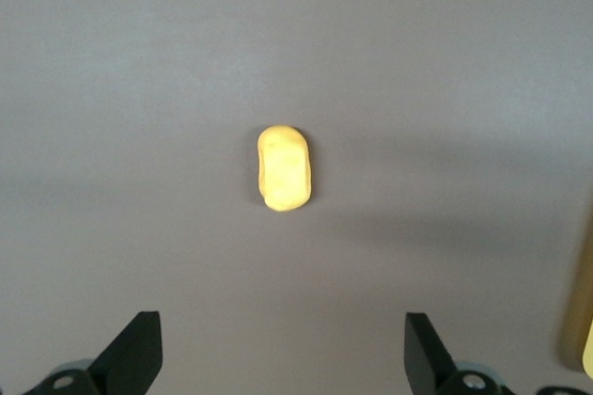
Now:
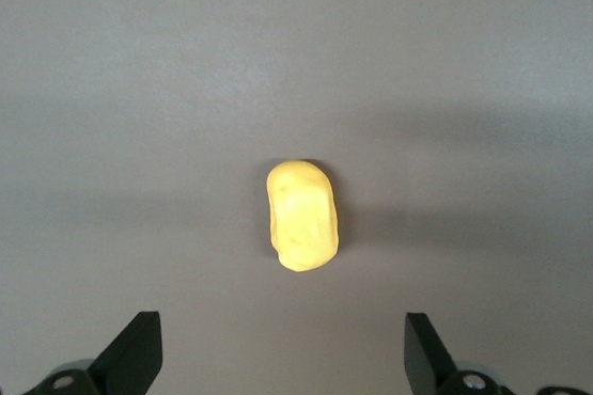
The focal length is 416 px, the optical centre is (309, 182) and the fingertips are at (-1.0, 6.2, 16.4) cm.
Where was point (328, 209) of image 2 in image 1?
[304, 162]
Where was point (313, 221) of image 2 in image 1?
[292, 171]
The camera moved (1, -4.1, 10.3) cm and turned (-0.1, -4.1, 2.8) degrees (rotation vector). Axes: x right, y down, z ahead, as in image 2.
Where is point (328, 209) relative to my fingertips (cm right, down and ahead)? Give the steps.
Match in image 1: (304, 162)
Lens distortion: small
Corrected for the turn = (304, 162) rotated by (0.1, 4.1, -2.8) degrees = (333, 161)
Disparity in y = 161 - 209 = -48 px
Pixels from centre = 161 - 182 = -21 px
Depth = (focal length × move down - pixels from centre × move ahead) / disparity = (416 × (-4.1) - (-21) × 10.3) / (-48) = (-1705.6 - (-216.3)) / (-48) = -1489.3 / (-48) = 31.0 cm
Right of the camera = (x - centre x) × depth / focal length = (328 - 309) × 31.0 / 416 = 1.4 cm
Down from the camera = (y - centre y) × depth / focal length = (209 - 182) × 31.0 / 416 = 2.0 cm
From the fingertips = (right, down, depth) - fingertips = (1.4, 2.0, 31.0) - (-1.0, 6.2, 16.4) = (2.4, -4.2, 14.6) cm
If I closed now, would that point be between the fingertips? no
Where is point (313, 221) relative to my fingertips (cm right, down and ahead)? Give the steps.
Match in image 1: (292, 171)
Lens distortion: small
Corrected for the turn = (292, 171) rotated by (0.1, 4.1, -2.8) degrees = (321, 170)
Disparity in y = 170 - 221 = -51 px
Pixels from centre = 170 - 182 = -12 px
Depth = (focal length × move down - pixels from centre × move ahead) / disparity = (416 × (-4.1) - (-12) × 10.3) / (-51) = (-1705.6 - (-123.6)) / (-51) = -1582 / (-51) = 31.0 cm
Right of the camera = (x - centre x) × depth / focal length = (313 - 309) × 31.0 / 416 = 0.3 cm
Down from the camera = (y - centre y) × depth / focal length = (221 - 182) × 31.0 / 416 = 2.9 cm
From the fingertips = (right, down, depth) - fingertips = (0.3, 2.9, 31.0) - (-1.0, 6.2, 16.4) = (1.3, -3.3, 14.6) cm
If I closed now, would that point be between the fingertips? no
